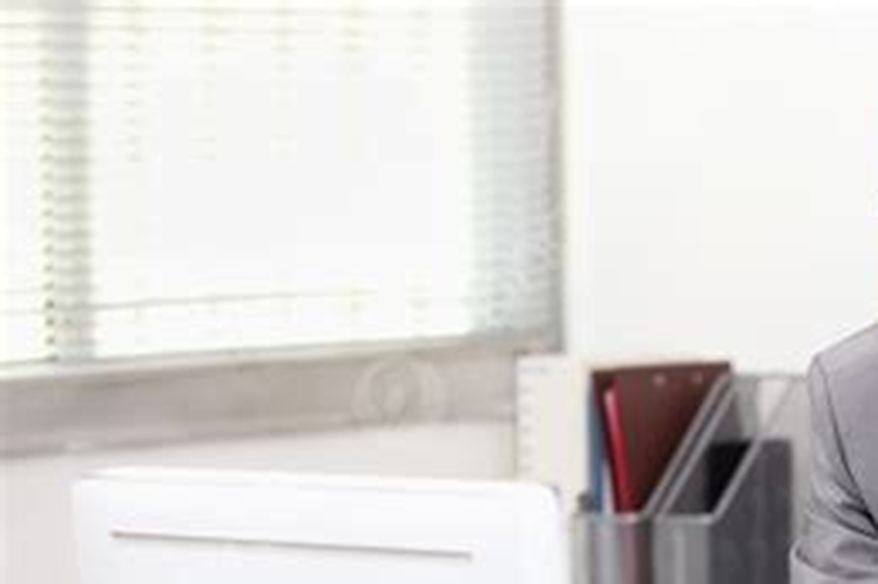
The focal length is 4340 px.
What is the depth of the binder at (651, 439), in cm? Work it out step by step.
Edges: (635, 364), (635, 512)
Real size ≈ 14.5 cm
Size in pixels = 512 - 364 = 148 px
Distance from the camera = focal length × real size / size in pixels = 4340 × 14.5 / 148 = 425.2 cm
